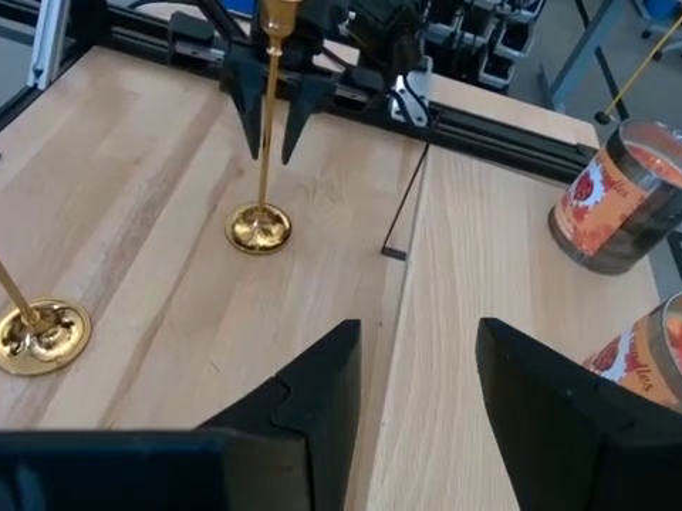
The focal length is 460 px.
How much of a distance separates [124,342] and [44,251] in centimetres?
12.3

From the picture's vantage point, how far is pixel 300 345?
0.422 meters

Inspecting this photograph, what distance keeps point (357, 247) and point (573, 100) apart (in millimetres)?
2593

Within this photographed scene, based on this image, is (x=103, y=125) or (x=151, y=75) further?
(x=151, y=75)

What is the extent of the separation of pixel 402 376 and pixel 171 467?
23.3 centimetres

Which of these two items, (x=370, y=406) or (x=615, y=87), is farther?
(x=615, y=87)

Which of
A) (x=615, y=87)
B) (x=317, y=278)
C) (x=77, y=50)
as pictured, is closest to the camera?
(x=317, y=278)

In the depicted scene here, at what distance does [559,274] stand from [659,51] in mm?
4187

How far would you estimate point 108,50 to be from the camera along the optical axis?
638mm

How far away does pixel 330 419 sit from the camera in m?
0.070

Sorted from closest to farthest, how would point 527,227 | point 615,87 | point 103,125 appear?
1. point 527,227
2. point 103,125
3. point 615,87

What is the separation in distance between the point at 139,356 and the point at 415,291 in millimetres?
241

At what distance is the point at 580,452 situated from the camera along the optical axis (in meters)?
0.060

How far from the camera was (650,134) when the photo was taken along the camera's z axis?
0.323 m

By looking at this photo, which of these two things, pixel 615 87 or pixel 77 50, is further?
pixel 615 87

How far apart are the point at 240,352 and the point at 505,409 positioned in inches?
13.67

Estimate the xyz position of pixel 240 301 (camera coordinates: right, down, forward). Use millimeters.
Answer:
(-94, 44, 439)

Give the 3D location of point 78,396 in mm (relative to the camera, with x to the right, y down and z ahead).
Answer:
(-200, 108, 360)

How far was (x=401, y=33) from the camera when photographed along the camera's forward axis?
0.536 m

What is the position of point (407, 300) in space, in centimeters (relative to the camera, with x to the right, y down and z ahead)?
(4.3, 2.9, 29.1)

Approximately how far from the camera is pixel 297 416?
0.062 metres

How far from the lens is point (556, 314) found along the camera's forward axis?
0.307 m

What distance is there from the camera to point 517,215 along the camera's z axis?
36.2 centimetres
